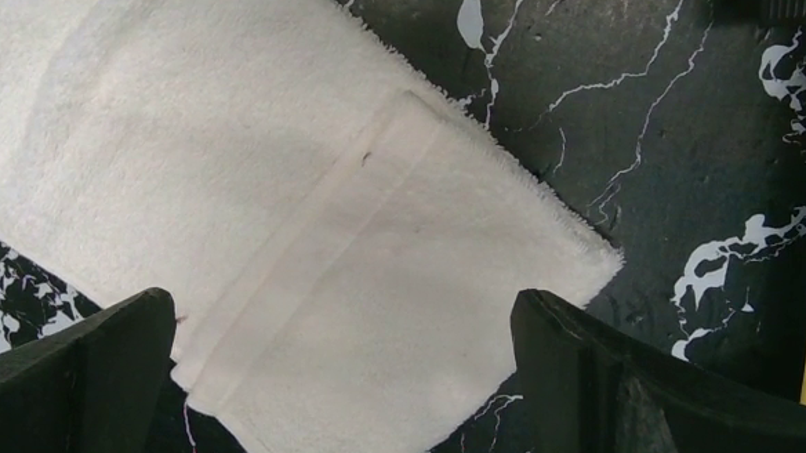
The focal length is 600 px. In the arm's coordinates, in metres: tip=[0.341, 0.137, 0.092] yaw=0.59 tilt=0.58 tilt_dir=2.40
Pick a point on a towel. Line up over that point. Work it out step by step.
Towel: pixel (87, 66)
Going straight down, the gripper lands at: (376, 221)
Gap right in the picture ≈ -0.107 m
Gap up in the picture ≈ 0.052 m
Picture right, in the arm's axes = (cos(yaw), sin(yaw)) = (cos(0.59), sin(0.59)) = (0.831, 0.556)
Picture up, in the arm's axes = (-sin(yaw), cos(yaw)) = (-0.556, 0.831)
Move = gap right × picture right + gap up × picture up = -0.107 × (0.831, 0.556) + 0.052 × (-0.556, 0.831) = (-0.118, -0.016) m
New position = tip + move = (0.341, 0.137) + (-0.118, -0.016) = (0.223, 0.121) m
Distance to move = √((-0.118)² + (-0.016)²) = 0.119 m
Already lined up (within 0.02 m)? 0.119 ≥ 0.02, so no
